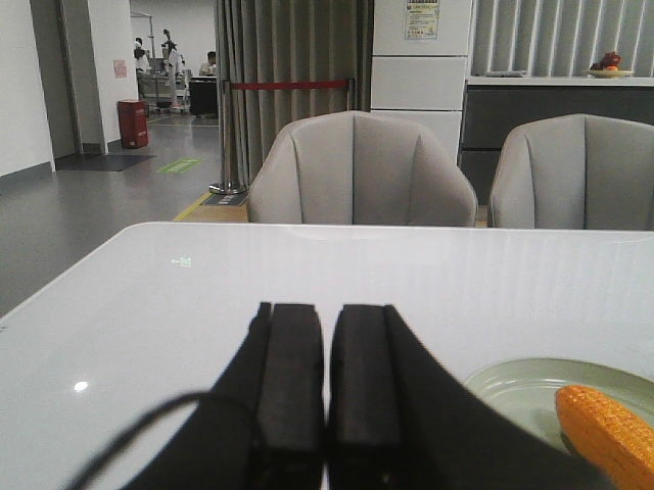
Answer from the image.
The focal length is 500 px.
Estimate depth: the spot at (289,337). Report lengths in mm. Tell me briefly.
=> The z-distance from the camera to the spot at (289,337) is 97 millimeters.
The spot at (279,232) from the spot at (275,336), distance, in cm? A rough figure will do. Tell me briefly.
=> The estimated distance from the spot at (275,336) to the spot at (279,232) is 78 centimeters.
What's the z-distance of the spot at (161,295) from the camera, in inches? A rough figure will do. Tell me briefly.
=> The distance from the camera to the spot at (161,295) is 25 inches.
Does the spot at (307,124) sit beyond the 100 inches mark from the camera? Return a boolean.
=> False
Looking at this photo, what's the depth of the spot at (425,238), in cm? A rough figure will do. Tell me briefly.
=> The distance between the lens and the spot at (425,238) is 85 centimeters.
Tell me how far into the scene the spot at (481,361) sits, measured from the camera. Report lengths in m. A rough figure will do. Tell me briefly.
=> The estimated depth of the spot at (481,361) from the camera is 0.49 meters.
